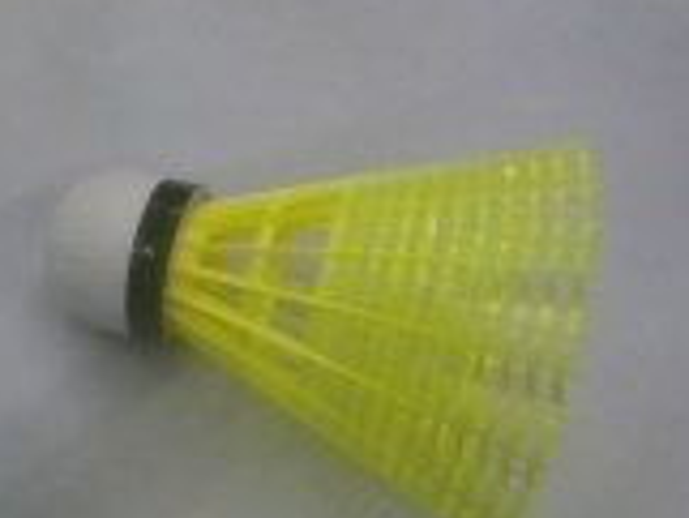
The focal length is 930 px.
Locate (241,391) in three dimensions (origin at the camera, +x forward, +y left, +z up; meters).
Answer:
(0.158, 0.018, -0.023)

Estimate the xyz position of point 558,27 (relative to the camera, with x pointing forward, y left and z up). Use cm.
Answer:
(24.6, -5.4, 6.0)

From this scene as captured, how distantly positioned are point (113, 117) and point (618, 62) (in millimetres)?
136

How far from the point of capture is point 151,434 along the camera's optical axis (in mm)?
148

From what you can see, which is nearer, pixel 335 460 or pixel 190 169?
pixel 335 460

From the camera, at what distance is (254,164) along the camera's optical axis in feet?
0.608

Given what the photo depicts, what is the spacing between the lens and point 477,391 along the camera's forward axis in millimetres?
120

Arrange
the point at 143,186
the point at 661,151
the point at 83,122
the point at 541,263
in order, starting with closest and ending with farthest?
the point at 541,263
the point at 143,186
the point at 83,122
the point at 661,151

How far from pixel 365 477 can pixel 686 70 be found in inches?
6.14

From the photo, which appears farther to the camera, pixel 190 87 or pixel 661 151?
pixel 661 151

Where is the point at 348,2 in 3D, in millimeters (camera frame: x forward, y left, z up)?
(221, 0, 61)

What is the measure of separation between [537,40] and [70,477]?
161mm

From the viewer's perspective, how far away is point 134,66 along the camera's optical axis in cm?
18.6

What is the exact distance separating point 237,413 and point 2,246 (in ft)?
0.163

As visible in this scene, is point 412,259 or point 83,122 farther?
point 83,122

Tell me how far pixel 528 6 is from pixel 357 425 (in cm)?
15.3

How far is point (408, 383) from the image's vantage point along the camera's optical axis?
12.4cm

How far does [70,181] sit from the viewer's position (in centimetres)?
16.7

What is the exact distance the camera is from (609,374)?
0.192 meters

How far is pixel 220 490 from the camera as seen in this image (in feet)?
0.485

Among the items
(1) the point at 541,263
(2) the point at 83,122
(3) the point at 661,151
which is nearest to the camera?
(1) the point at 541,263

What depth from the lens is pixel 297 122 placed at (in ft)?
0.641
